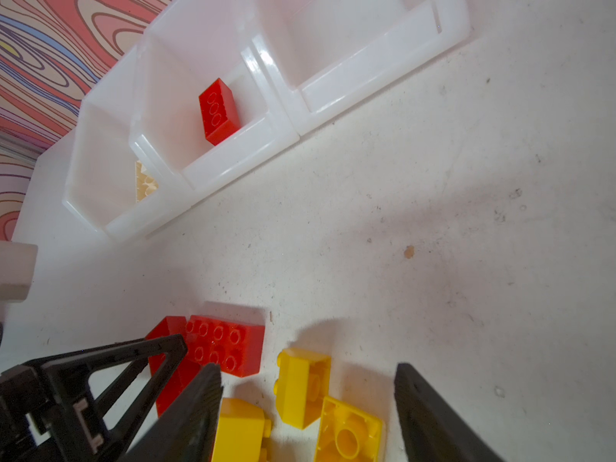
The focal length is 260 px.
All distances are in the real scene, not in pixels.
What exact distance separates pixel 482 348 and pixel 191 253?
247 mm

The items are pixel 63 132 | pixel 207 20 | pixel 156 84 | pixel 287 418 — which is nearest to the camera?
pixel 287 418

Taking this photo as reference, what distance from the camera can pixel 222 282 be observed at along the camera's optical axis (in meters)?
0.23

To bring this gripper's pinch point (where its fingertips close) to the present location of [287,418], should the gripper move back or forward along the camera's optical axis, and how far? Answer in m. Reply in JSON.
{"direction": "forward", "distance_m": 0.047}

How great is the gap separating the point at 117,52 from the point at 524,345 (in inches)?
25.95

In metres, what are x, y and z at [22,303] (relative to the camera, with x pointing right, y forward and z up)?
(-0.490, 0.434, -0.116)

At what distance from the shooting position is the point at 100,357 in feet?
0.49

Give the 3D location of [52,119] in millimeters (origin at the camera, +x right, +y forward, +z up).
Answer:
(-583, 578, 238)

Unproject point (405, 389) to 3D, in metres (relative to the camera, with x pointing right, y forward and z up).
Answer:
(0.032, 0.086, -0.049)

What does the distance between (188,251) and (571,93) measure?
0.31 m

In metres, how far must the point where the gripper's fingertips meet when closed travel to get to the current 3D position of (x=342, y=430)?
0.07

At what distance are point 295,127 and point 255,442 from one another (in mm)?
202

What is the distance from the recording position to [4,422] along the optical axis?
0.379 ft

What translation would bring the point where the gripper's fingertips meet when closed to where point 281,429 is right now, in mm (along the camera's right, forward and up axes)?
(-15, 79, -74)

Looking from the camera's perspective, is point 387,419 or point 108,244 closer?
point 387,419

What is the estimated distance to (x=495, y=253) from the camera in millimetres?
144

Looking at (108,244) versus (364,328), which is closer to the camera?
(364,328)

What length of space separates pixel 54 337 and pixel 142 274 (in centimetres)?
19.7

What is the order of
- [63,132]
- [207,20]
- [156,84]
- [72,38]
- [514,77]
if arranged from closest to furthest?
[514,77] → [156,84] → [207,20] → [72,38] → [63,132]

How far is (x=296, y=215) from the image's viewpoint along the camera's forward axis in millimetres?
213

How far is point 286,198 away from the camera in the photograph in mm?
222

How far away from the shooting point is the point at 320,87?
0.18 metres

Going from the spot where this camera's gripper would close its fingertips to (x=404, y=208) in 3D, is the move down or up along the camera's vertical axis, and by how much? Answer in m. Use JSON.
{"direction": "up", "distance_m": 0.064}

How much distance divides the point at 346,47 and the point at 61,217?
1.772 feet

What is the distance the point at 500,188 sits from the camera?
15.1cm

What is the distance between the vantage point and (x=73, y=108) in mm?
554

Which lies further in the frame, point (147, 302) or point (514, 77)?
point (147, 302)
